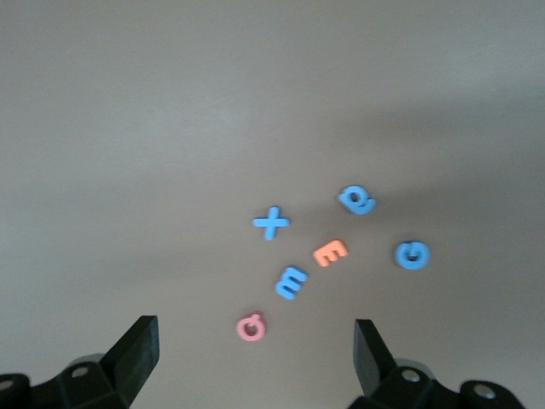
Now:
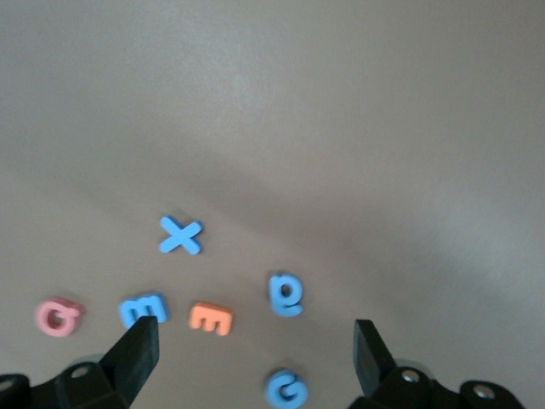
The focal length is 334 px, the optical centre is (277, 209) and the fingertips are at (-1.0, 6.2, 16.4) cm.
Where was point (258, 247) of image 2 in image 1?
[316, 188]
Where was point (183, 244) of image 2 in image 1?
[277, 225]
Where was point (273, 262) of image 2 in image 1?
[332, 189]
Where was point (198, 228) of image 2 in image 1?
[276, 210]
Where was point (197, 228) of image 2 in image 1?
[276, 210]
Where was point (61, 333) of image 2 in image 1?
[260, 335]
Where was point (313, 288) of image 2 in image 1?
[369, 182]
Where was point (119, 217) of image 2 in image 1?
[231, 243]
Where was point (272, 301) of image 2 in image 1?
[352, 210]
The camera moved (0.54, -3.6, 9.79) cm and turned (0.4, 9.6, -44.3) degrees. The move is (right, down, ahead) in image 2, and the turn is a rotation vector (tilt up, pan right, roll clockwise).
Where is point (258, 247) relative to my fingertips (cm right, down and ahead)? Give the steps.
In image 1: (316, 188)
Lens distortion: small
Without the rotation = (316, 188) rotated by (-0.4, -9.6, 44.3) degrees = (268, 203)
Parallax in y = 203 - 247 = -44 px
Pixels from centre = 203 - 209 = -6 px
Depth = (focal length × move down - pixels from centre × move ahead) / parallax = (334 × (-3.6) - (-6) × 9.79) / (-44) = (-1202.4 - (-58.74)) / (-44) = -1143.66 / (-44) = 26.0 cm
Right of the camera = (x - centre x) × depth / focal length = (258 - 277) × 26.0 / 334 = -1.5 cm
Down from the camera = (y - centre y) × depth / focal length = (247 - 209) × 26.0 / 334 = 3.0 cm
From the fingertips = (right, down, depth) - fingertips = (-1.5, 3.0, 26.0) - (-1.0, 6.2, 16.4) = (-0.5, -3.2, 9.6) cm
Would closing now pinch that exact spot? no
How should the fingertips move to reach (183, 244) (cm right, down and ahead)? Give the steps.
In image 1: (277, 225)
Lens distortion: small
Without the rotation = (277, 225) rotated by (-0.4, -9.6, 44.3) degrees = (214, 202)
Parallax in y = 202 - 244 = -42 px
Pixels from centre = 202 - 209 = -7 px
Depth = (focal length × move down - pixels from centre × move ahead) / parallax = (334 × (-3.6) - (-7) × 9.79) / (-42) = (-1202.4 - (-68.53)) / (-42) = -1133.87 / (-42) = 27.0 cm
Right of the camera = (x - centre x) × depth / focal length = (183 - 277) × 27.0 / 334 = -7.6 cm
Down from the camera = (y - centre y) × depth / focal length = (244 - 209) × 27.0 / 334 = 2.8 cm
From the fingertips = (right, down, depth) - fingertips = (-7.6, 2.8, 27.0) - (-1.0, 6.2, 16.4) = (-6.6, -3.4, 10.6) cm
Would closing now pinch that exact spot? no
